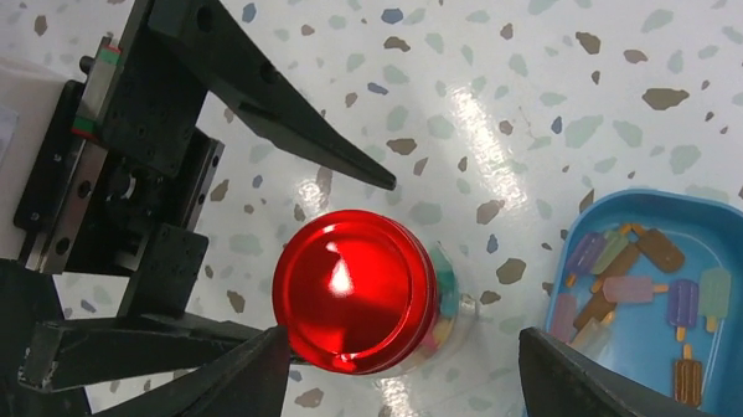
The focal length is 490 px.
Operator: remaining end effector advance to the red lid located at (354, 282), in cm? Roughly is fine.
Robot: approximately 3cm
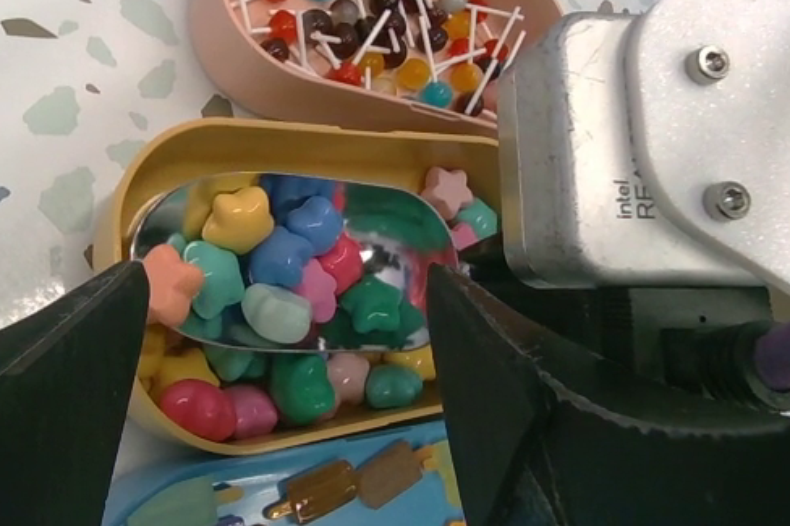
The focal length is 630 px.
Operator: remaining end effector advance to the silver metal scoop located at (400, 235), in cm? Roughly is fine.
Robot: approximately 6cm
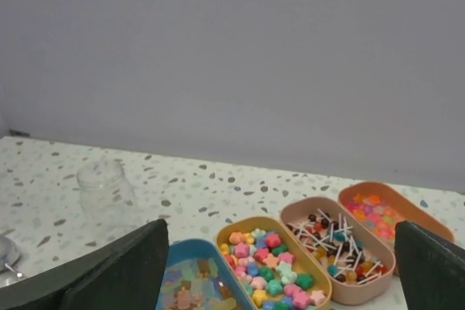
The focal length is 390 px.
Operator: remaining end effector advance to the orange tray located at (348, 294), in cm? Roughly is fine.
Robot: approximately 13cm
